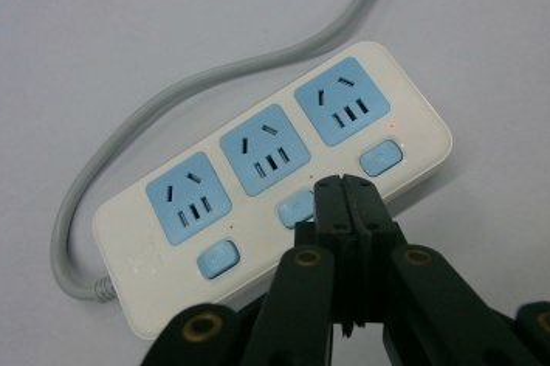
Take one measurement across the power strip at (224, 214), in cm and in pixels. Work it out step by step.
Physical size ≈ 16.4 cm
Opposite edges: (115, 285), (418, 91)
Apparent size = sqrt((418 - 115)^2 + (285 - 91)^2) = 360 px
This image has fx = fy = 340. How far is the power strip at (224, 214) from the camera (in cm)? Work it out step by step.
Distance = focal length * physical size / apparent size = 340 * 16.4 / 360 = 15.5 cm
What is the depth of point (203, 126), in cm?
19.8
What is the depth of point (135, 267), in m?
0.153
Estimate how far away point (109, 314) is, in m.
0.181
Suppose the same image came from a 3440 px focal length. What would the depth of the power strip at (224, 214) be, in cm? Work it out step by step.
Distance = focal length * physical size / apparent size = 3440 * 16.4 / 360 = 156.7 cm
